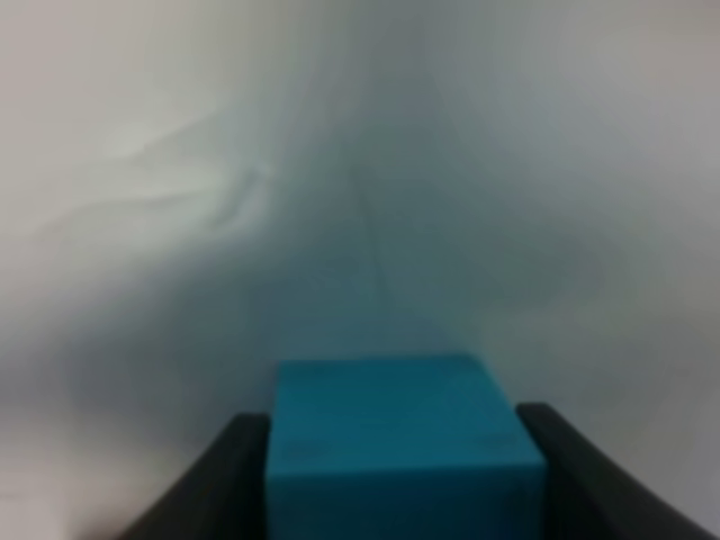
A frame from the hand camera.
distance from the blue cube @ x=401, y=433 to the point at x=699, y=291?
Answer:
Approximately 71 mm
What distance separates the blue cube @ x=401, y=433 from the camera?
Answer:
Approximately 105 mm
Tell me how far into the scene the point at x=667, y=192 sits, measured from the camera.
Answer:
Approximately 131 mm
Can you tell how far the point at x=699, y=291 is from the camera?
Answer:
Approximately 136 mm
Give the depth of the point at x=191, y=419 relative to the camera.
Answer:
Approximately 132 mm
Taking depth into account, what's the distance between the point at x=667, y=192 and the point at x=61, y=447?
Answer:
Approximately 124 mm
Give the depth of the point at x=621, y=371 relative to the camera.
Answer:
Approximately 139 mm
